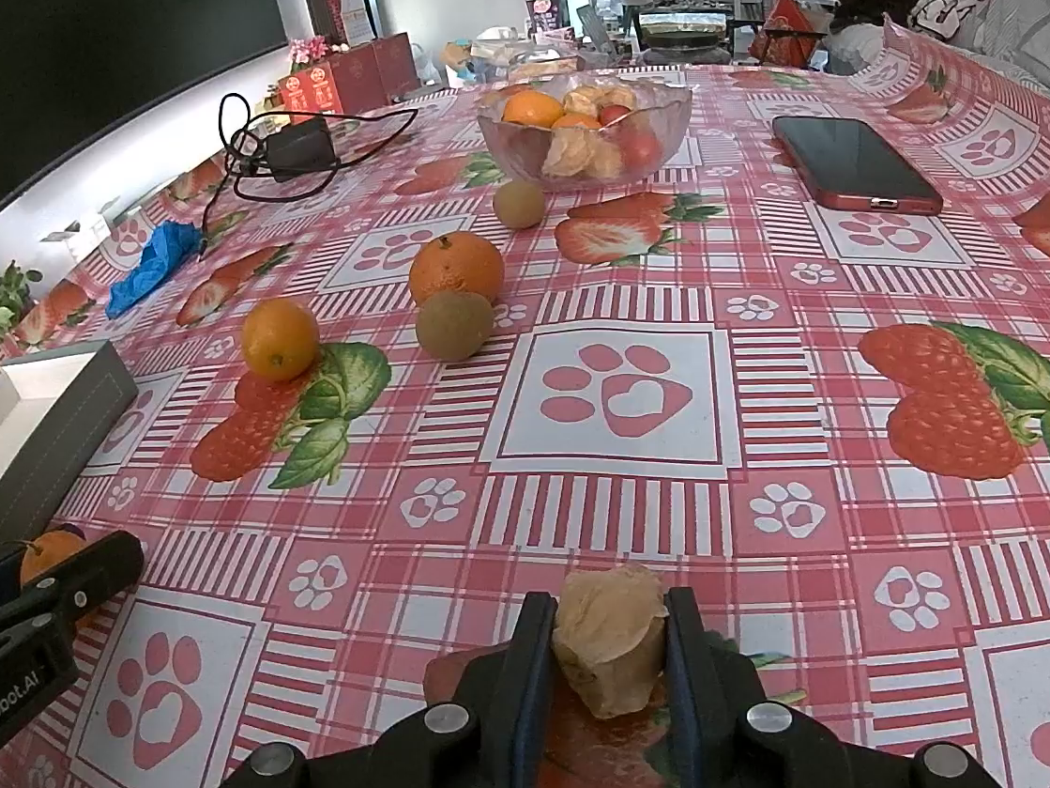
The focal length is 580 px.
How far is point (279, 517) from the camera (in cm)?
16.1
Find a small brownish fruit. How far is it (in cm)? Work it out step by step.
Location: (455, 323)
Edges: (454, 290), (454, 361)
Size in pixels = 361 - 290 = 71 px
Real size ≈ 2.5 cm
Distance from the camera = focal length · real size / size in pixels = 580 · 2.5 / 71 = 20.4 cm
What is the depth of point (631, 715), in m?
0.114
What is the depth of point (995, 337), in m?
0.186
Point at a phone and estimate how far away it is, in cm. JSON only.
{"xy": [851, 170], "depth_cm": 28.4}
